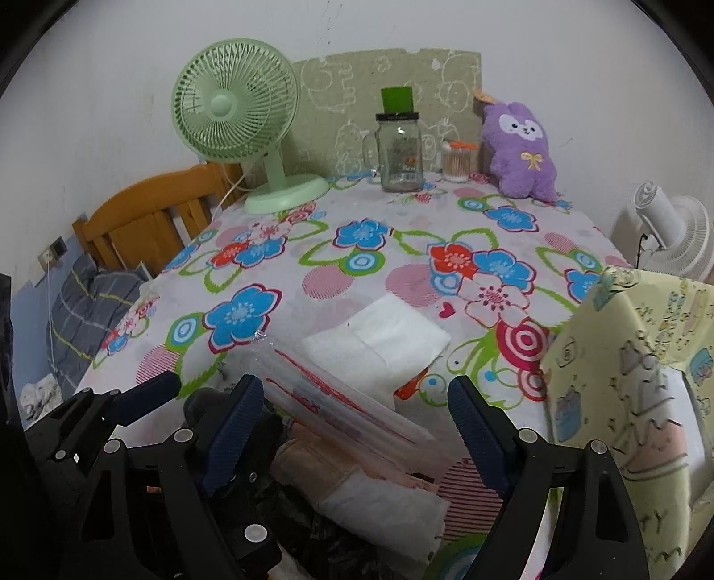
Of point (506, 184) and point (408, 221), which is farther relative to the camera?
point (506, 184)

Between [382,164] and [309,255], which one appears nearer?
[309,255]

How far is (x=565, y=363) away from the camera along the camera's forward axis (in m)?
0.121

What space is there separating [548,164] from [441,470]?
1.646ft

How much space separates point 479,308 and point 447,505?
164 millimetres

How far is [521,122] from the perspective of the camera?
351 millimetres

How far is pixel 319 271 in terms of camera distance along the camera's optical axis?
290mm

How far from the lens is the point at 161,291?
31.7 centimetres

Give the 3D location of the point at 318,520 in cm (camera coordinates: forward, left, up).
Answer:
(10.1, 1.7, -10.2)

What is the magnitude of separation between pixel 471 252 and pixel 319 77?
473mm

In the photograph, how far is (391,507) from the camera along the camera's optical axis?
0.100 metres

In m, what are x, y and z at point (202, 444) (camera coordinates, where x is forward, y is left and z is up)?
(0.066, 0.046, -0.042)

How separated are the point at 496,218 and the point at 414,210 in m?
0.119

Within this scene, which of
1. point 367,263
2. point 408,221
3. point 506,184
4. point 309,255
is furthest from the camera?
point 506,184

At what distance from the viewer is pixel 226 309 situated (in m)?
0.264

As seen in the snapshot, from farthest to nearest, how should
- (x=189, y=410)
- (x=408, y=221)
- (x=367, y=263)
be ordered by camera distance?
(x=408, y=221)
(x=367, y=263)
(x=189, y=410)

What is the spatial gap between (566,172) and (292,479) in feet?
2.427

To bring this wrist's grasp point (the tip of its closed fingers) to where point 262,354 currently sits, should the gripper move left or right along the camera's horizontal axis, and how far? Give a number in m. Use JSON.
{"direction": "left", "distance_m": 0.049}

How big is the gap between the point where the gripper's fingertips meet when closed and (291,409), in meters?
0.037

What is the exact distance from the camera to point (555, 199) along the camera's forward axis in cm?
37.2

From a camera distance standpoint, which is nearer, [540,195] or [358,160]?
[540,195]

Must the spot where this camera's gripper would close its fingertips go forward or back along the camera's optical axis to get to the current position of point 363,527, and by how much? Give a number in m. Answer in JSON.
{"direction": "back", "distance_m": 0.034}

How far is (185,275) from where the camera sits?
0.337 meters

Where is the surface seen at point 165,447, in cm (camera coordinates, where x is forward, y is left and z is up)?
(5.9, 5.6, -4.2)

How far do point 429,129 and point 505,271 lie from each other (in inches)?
15.50

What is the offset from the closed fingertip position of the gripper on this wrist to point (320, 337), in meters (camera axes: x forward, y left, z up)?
(0.067, 0.026, 0.014)

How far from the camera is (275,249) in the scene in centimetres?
34.4
